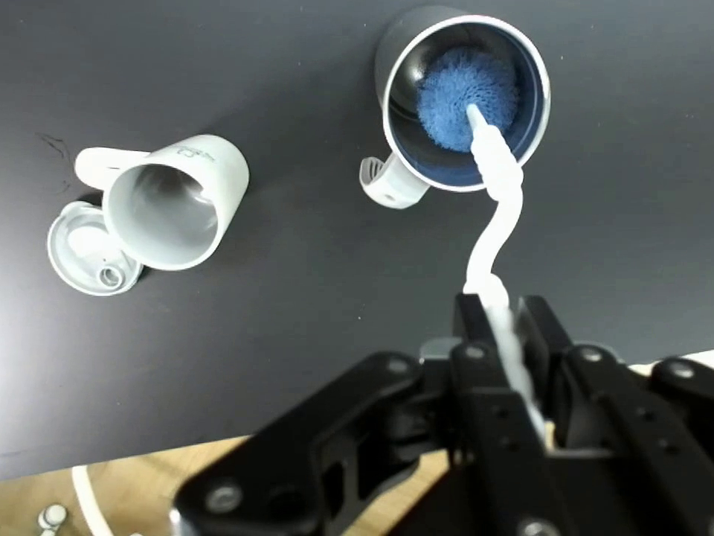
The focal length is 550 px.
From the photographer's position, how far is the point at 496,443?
0.288 ft

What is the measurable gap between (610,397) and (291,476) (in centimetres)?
6.0

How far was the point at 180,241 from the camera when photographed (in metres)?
0.459

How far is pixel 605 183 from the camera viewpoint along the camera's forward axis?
51.5 cm

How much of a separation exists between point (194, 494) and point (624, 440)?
0.229 feet

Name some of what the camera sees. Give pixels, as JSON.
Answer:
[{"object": "brush", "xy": [497, 167]}]

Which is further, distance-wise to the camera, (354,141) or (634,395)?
(354,141)

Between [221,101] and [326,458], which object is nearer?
[326,458]

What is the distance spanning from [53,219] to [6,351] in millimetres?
173

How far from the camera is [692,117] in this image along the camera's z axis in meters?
0.485

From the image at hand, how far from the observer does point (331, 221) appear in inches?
21.36

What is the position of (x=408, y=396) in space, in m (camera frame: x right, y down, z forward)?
(0.011, 0.027, 0.115)

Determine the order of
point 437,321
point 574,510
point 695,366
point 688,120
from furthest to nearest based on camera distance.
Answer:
point 437,321 → point 688,120 → point 695,366 → point 574,510

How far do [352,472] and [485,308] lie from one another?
0.071m

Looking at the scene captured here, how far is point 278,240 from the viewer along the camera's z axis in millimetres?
552

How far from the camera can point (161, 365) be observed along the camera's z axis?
0.620 metres

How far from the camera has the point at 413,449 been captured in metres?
0.121

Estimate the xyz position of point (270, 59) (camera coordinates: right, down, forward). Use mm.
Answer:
(-74, -180, 480)
